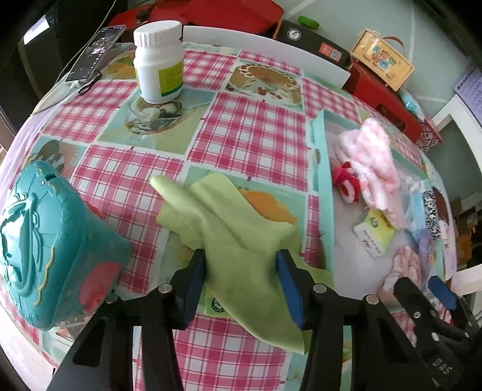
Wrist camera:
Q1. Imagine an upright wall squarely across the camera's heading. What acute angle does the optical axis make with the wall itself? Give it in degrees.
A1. about 26 degrees

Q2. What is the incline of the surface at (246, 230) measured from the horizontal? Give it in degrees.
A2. about 26 degrees

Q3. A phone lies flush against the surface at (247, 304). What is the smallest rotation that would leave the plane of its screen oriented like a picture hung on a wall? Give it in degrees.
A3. about 86 degrees

